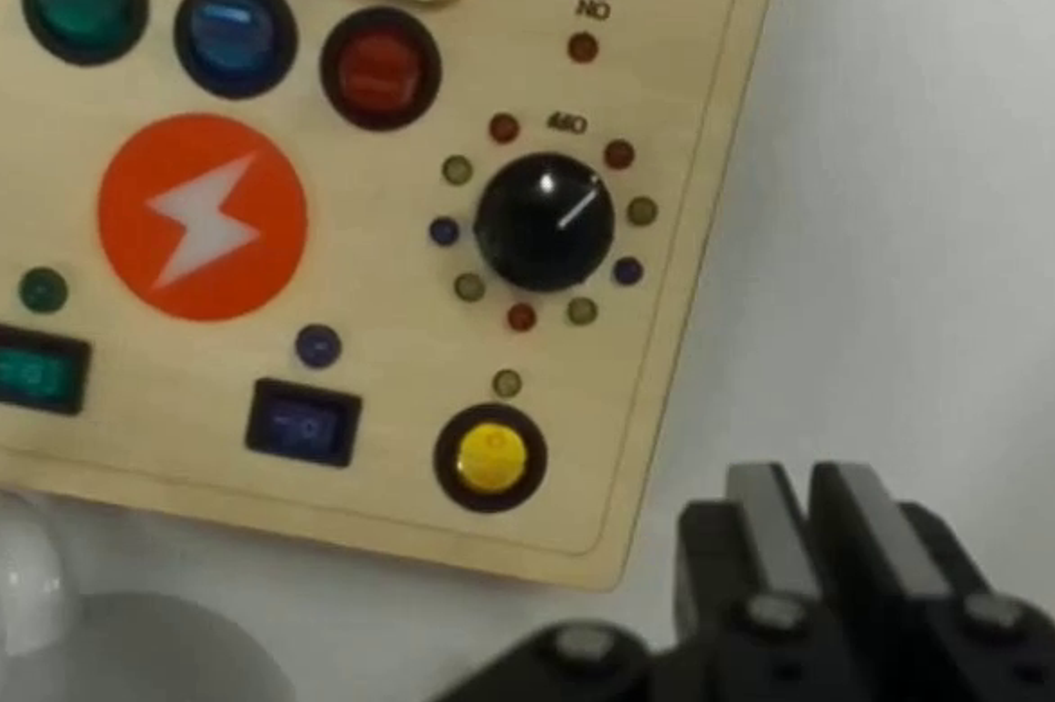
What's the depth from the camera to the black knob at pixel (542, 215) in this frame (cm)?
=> Estimated at 24.6 cm.
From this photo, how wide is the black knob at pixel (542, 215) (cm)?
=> Somewhere near 2.6 cm.
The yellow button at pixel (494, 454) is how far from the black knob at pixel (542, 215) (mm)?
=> Around 50 mm, point to point.
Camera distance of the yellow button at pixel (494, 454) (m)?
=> Looks like 0.265 m.
